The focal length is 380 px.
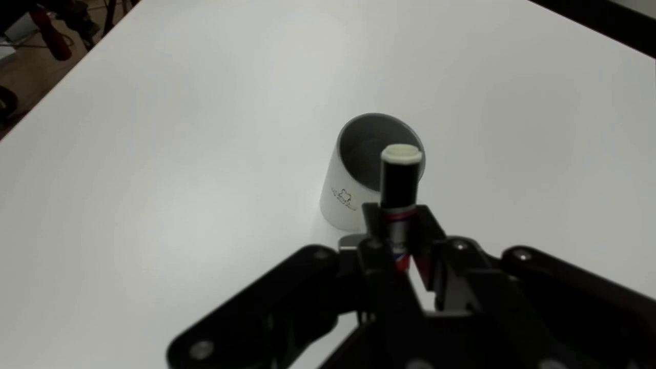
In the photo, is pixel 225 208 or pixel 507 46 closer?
pixel 225 208

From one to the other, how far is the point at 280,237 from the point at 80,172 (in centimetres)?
22.4

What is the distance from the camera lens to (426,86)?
1.826 feet

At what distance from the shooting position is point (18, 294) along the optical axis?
0.346m

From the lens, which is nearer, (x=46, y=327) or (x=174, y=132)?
(x=46, y=327)

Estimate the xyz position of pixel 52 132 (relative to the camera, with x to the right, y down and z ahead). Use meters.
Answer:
(-0.306, -0.059, 0.414)

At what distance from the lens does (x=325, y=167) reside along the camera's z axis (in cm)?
46.8

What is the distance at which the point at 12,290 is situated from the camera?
34.6 centimetres

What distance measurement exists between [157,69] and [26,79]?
47.24 inches

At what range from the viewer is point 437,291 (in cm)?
13.4

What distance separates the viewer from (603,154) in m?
0.569

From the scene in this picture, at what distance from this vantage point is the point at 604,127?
1.938ft

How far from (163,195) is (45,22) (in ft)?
1.243

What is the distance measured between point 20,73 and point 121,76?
1.214 meters

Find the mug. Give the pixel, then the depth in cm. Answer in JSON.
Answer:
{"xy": [343, 200], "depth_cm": 36.6}

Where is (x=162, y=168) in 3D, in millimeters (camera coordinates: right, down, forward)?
(-188, -20, 423)

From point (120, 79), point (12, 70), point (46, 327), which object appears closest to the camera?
point (46, 327)

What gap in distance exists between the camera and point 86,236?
37.8 centimetres
